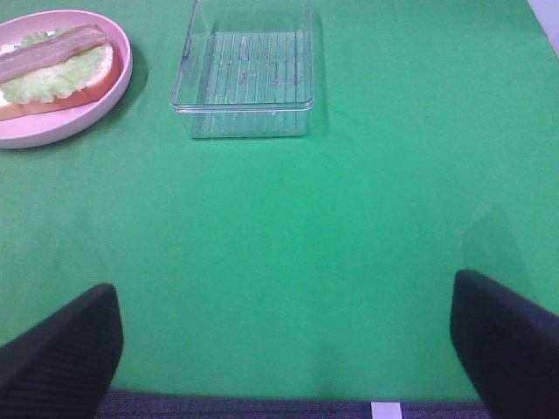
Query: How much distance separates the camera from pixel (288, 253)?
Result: 360 millimetres
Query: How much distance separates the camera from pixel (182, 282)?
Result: 350 millimetres
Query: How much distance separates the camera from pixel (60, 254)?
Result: 370 millimetres
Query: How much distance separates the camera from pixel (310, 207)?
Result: 384 millimetres
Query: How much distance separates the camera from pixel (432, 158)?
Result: 409 millimetres
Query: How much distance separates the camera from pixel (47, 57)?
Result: 470 millimetres
